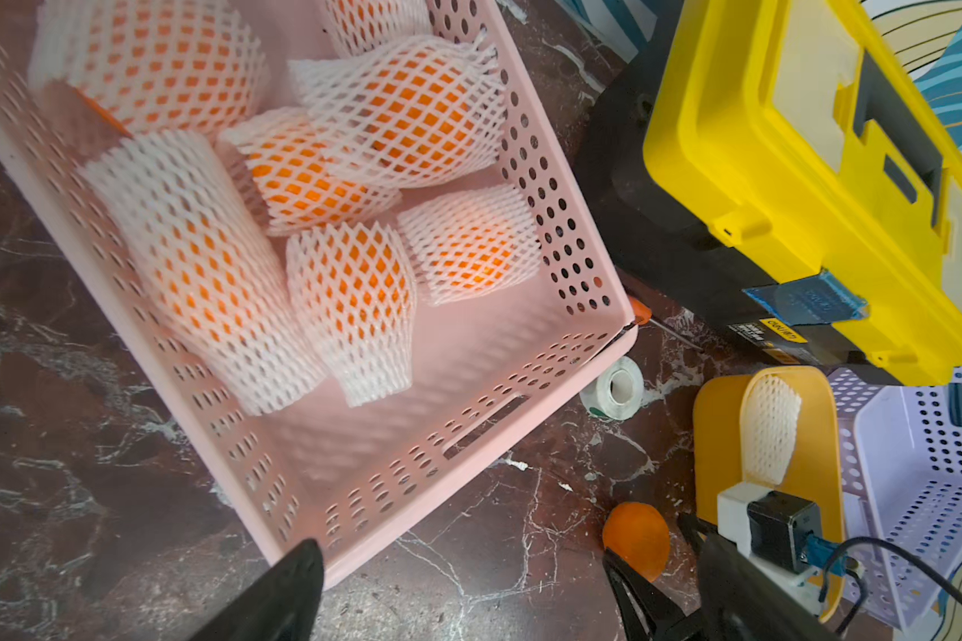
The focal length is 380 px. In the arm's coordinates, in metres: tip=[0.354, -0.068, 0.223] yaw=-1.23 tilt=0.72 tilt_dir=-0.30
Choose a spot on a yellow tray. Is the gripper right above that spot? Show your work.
Yellow tray: pixel (714, 422)
Going straight down, the gripper lands at: (378, 437)
Gap right in the image ≈ 0.314 m
Gap up in the image ≈ -0.004 m
Image right, in the arm's axes = (cos(yaw), sin(yaw)) = (cos(-1.23), sin(-1.23)) = (0.334, -0.942)
Image up, in the arm's axes = (-sin(yaw), cos(yaw)) = (0.942, 0.334)
Move = gap right × image right + gap up × image up = 0.314 × (0.334, -0.942) + (-0.004) × (0.942, 0.334) = (0.101, -0.297) m
Target = tip + move = (0.354, -0.068) + (0.101, -0.297) = (0.455, -0.365) m
Length of the move = √(0.101² + (-0.297)²) = 0.314 m
Lined up (within 0.02 m)? 0.314 ≥ 0.02, so no
